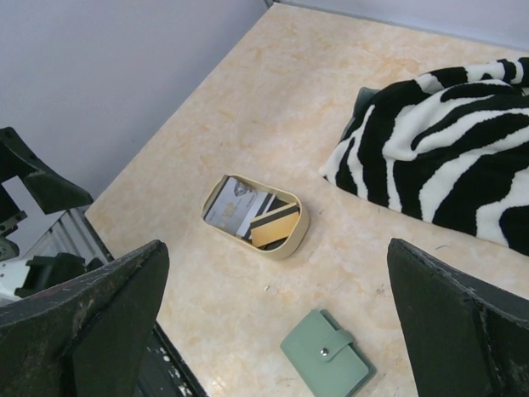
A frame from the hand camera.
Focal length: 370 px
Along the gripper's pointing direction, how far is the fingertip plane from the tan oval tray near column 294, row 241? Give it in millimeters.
Approximately 224mm

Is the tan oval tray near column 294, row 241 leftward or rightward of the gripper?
Right

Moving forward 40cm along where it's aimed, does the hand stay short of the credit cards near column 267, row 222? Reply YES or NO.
NO

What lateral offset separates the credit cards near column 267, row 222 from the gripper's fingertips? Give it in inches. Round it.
1in to the left

